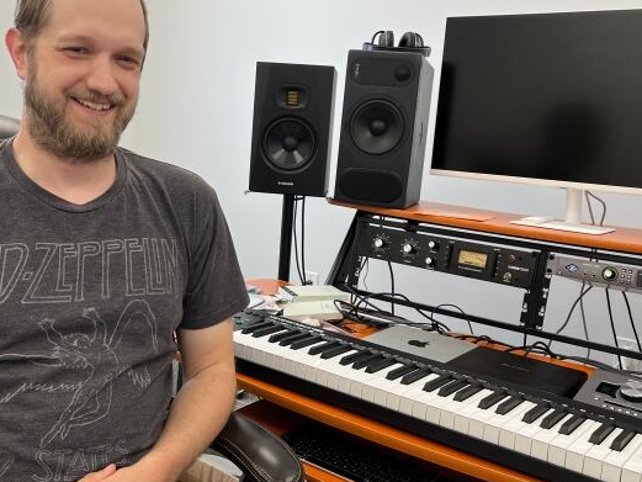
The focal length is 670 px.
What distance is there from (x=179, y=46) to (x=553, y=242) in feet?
7.99

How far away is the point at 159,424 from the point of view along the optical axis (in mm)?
1147

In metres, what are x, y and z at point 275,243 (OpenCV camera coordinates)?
(-0.21, 0.01, 3.07)

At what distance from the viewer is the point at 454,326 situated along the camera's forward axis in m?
2.52

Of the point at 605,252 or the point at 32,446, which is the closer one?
the point at 32,446

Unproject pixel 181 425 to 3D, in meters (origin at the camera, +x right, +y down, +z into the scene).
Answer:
(-0.24, 0.32, 1.13)

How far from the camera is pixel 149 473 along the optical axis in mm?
1029

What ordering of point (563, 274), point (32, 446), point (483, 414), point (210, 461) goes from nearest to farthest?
point (32, 446), point (483, 414), point (563, 274), point (210, 461)

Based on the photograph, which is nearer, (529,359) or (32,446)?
(32,446)

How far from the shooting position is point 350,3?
2.71m

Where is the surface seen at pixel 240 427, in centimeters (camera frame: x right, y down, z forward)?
(-14, 32, 116)

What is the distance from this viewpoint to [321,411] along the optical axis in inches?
51.6

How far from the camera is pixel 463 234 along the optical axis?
161 centimetres

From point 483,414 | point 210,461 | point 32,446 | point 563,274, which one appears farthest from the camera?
point 210,461

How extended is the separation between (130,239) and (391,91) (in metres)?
0.88

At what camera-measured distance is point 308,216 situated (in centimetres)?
291

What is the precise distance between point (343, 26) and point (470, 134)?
3.97ft

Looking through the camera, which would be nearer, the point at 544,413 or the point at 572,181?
the point at 544,413

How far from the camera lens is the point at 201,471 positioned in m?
1.95

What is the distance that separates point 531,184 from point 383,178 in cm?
36

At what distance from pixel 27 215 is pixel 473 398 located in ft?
2.75

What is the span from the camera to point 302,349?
143 cm

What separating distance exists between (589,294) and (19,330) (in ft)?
6.16
